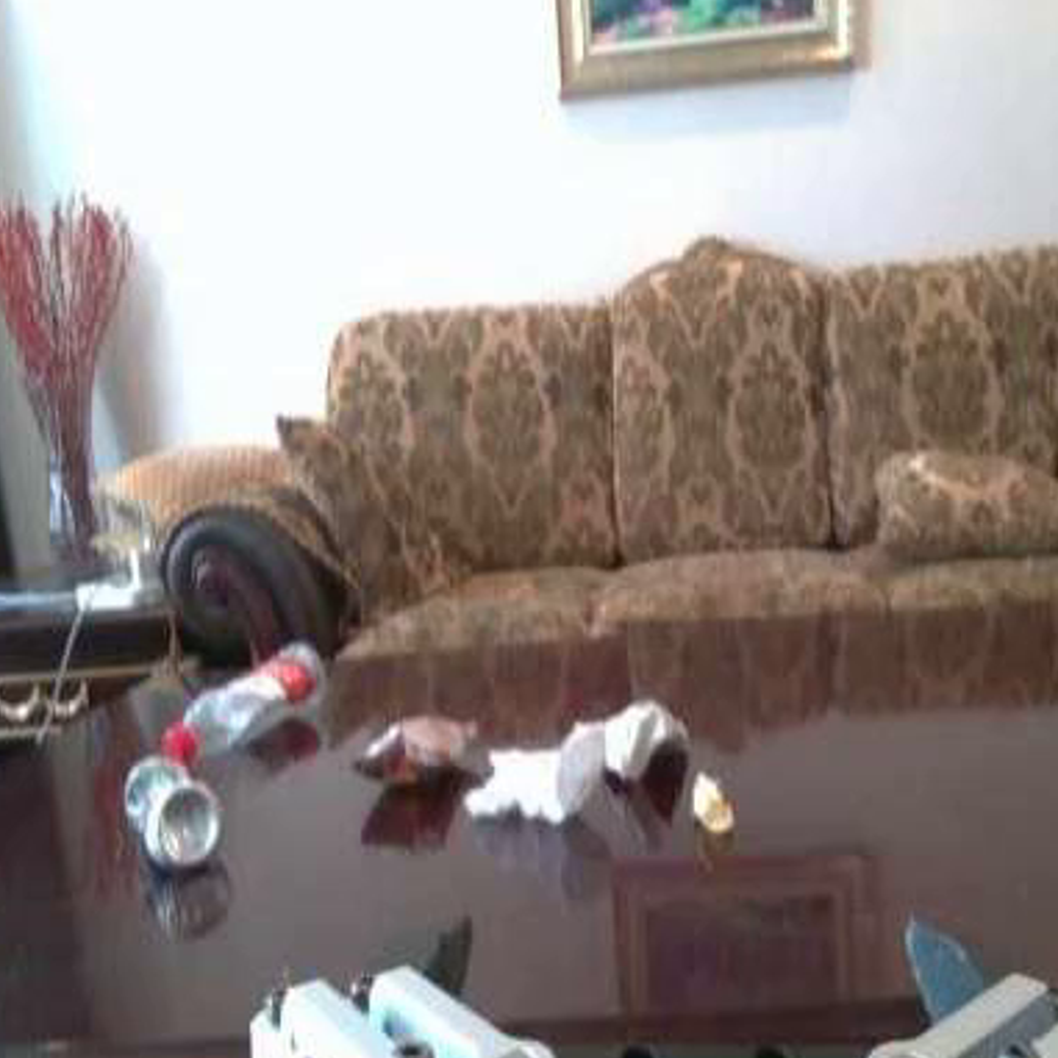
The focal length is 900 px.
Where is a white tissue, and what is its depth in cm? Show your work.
Position in the image: (537, 784)
Endpoints: (466, 808), (685, 734)
Apparent size = sqrt((685 - 466)**2 + (808 - 734)**2) = 231 px
True size ~ 20.6 cm
Distance = focal length * true size / apparent size = 900 * 20.6 / 231 = 80.3 cm
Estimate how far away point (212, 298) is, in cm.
257.9
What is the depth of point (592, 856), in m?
0.701
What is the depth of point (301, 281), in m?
2.558
